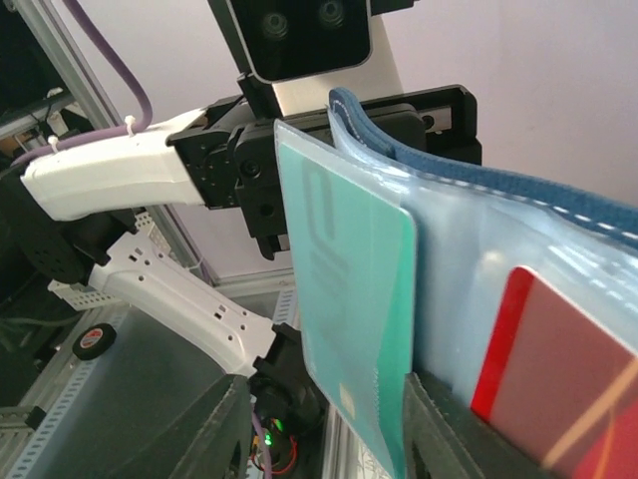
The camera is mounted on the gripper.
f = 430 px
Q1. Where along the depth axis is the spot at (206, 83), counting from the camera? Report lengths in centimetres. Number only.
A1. 61.0

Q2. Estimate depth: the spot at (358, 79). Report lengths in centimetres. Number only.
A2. 16.1

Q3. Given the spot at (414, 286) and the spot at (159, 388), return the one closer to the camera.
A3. spot at (414, 286)

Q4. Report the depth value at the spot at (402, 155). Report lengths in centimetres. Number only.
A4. 8.0

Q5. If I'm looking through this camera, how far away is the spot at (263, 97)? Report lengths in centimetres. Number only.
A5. 24.2

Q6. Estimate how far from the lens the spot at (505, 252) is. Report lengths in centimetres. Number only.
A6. 6.5

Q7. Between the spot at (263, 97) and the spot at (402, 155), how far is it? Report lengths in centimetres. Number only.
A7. 18.1

